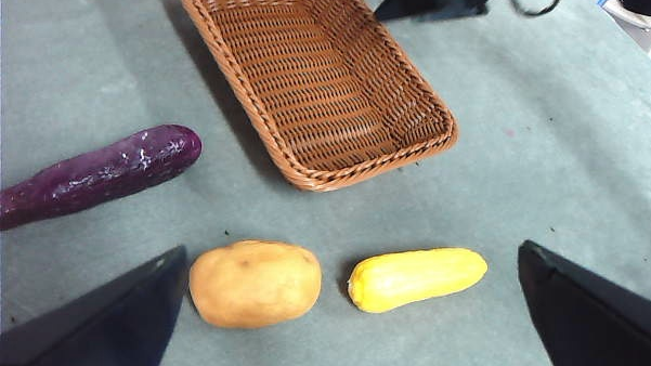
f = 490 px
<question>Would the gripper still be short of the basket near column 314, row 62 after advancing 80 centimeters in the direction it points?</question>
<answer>nope</answer>
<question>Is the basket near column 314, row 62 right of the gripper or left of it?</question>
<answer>left</answer>
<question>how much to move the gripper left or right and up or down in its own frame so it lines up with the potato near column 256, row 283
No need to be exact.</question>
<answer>left 6 centimeters, then down 12 centimeters</answer>
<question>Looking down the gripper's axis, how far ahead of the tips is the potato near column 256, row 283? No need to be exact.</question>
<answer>16 centimeters</answer>
